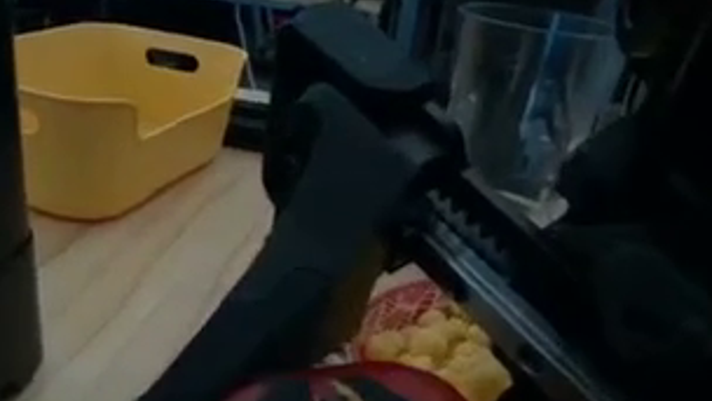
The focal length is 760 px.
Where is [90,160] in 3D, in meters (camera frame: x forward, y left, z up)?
(0.416, 0.149, 0.023)

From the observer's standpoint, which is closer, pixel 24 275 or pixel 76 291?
pixel 24 275

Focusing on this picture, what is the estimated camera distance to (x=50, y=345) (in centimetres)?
31.9

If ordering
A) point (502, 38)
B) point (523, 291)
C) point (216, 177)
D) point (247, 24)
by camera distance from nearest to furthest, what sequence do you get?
point (523, 291)
point (502, 38)
point (216, 177)
point (247, 24)

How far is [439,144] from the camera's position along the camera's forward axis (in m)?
0.15

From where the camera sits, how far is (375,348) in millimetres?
258

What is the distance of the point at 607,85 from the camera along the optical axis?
1.393 feet

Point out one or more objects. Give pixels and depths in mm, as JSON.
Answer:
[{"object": "fruit", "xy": [441, 395], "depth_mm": 112}]

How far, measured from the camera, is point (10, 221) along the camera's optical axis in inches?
10.43

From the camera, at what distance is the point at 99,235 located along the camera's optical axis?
0.43 metres

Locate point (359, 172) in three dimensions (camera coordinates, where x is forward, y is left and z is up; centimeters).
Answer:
(13.5, 0.0, 0.5)

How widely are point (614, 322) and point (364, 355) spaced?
0.14 m

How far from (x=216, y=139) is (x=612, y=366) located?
45.1 centimetres

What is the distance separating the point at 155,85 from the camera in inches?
22.91

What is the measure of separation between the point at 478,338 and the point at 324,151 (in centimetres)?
15.4

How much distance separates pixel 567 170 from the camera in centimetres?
14.5

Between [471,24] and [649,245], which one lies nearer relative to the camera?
[649,245]

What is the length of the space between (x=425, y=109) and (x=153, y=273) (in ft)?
0.92
